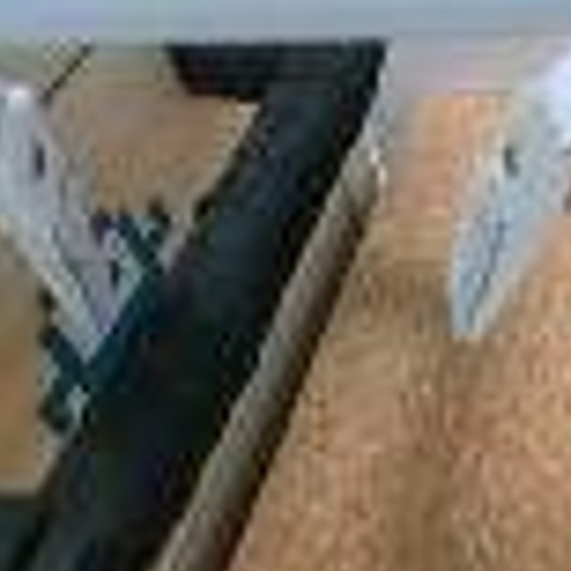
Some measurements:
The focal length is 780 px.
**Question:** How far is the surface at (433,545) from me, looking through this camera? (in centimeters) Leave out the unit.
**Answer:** 29

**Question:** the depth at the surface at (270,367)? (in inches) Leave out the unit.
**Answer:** 14

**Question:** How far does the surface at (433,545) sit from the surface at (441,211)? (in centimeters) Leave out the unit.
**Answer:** 18

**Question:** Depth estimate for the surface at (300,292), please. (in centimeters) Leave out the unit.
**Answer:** 39

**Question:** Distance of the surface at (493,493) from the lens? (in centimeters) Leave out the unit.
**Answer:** 30

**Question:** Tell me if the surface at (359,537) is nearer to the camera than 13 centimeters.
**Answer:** No.

